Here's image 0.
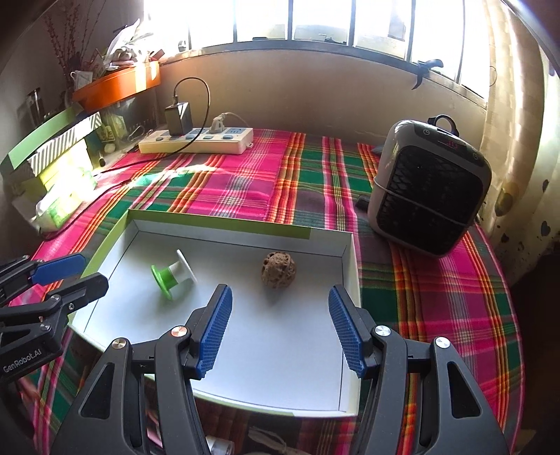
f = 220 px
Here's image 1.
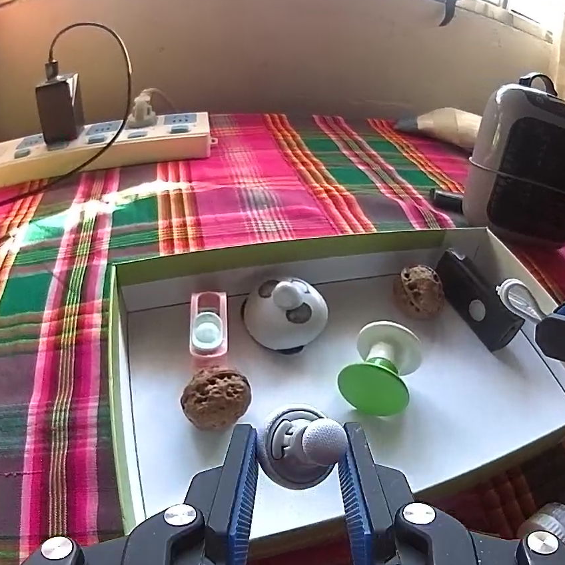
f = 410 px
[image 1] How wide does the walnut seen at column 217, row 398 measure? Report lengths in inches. Close to 1 in.
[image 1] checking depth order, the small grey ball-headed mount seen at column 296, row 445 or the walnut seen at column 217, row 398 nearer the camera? The small grey ball-headed mount.
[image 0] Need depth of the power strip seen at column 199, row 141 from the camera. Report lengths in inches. Its depth is about 14 in.
